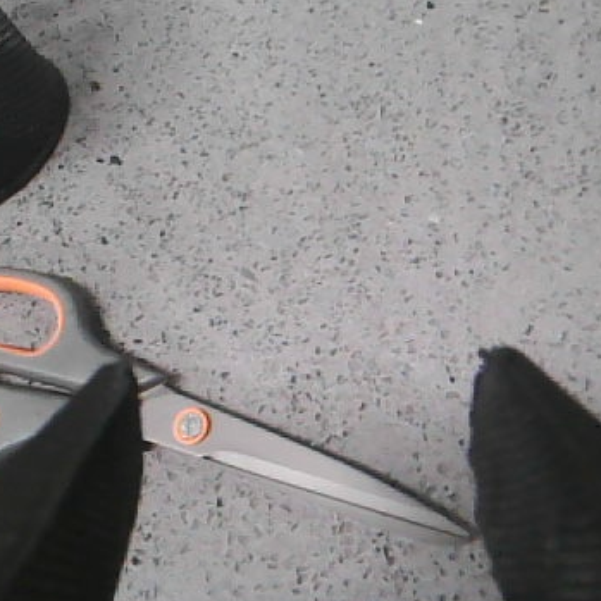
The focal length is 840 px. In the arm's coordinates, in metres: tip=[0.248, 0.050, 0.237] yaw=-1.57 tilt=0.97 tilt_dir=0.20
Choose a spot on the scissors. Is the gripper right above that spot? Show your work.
Scissors: pixel (181, 422)
Spot straight below the gripper: (454, 567)
Gap right in the image ≈ -0.071 m
Gap up in the image ≈ 0.041 m
Image right, in the arm's axes = (cos(yaw), sin(yaw)) = (cos(-1.57), sin(-1.57)) = (0.001, -1.000)
Image up, in the arm's axes = (-sin(yaw), cos(yaw)) = (1.000, 0.001)
Move = gap right × image right + gap up × image up = -0.071 × (0.001, -1.000) + 0.041 × (1.000, 0.001) = (0.041, 0.071) m
Target = tip + move = (0.248, 0.050) + (0.041, 0.071) = (0.289, 0.121) m
Distance to move = √(0.041² + 0.071²) = 0.082 m
Lined up (within 0.02 m)? 0.082 ≥ 0.02, so no
